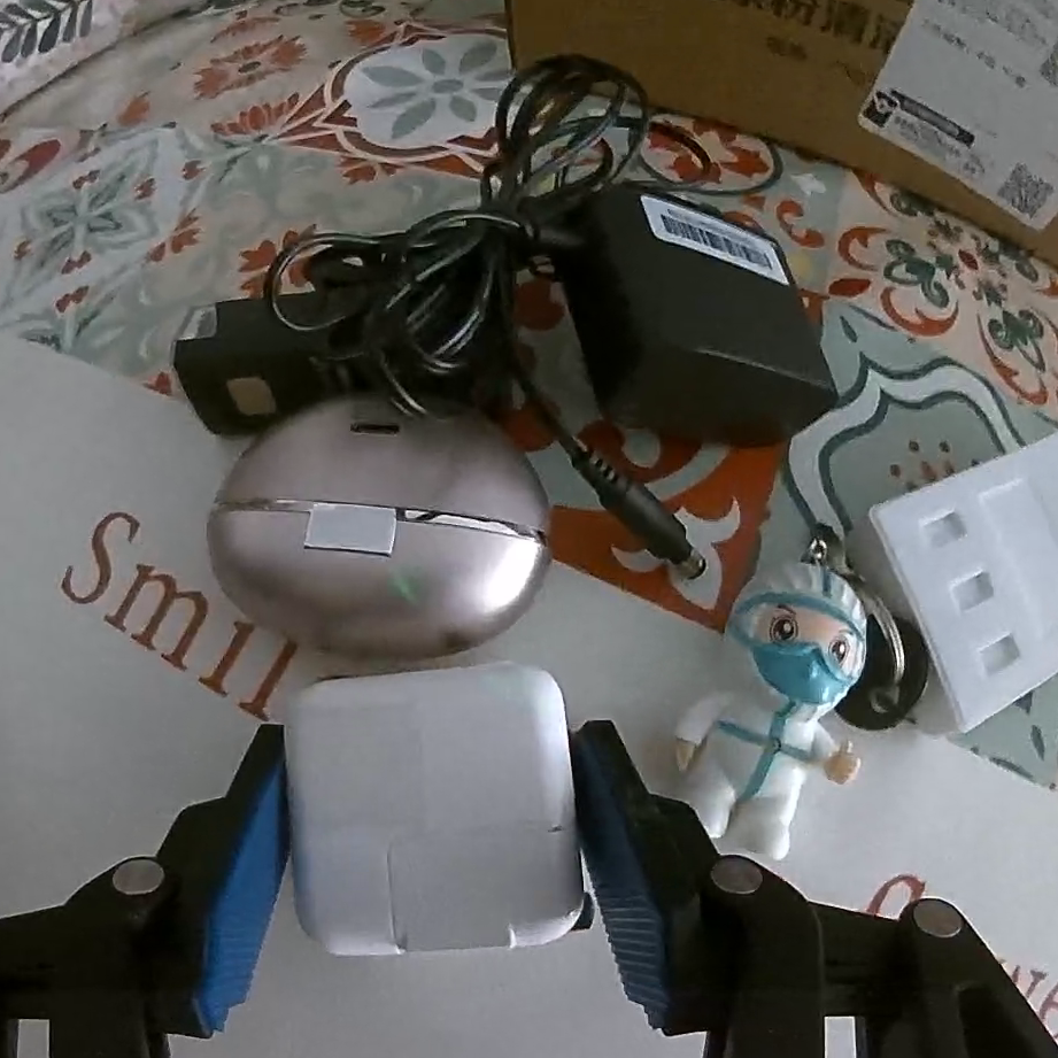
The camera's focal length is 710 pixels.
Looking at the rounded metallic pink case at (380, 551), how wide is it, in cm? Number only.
6.1
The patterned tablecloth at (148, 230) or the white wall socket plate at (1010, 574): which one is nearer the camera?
white wall socket plate
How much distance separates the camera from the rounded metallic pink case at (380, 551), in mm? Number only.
115
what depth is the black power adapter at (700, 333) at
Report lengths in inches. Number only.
4.4
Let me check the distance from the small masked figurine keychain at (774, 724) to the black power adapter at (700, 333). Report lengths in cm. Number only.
6.8
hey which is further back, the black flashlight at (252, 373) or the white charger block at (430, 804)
black flashlight
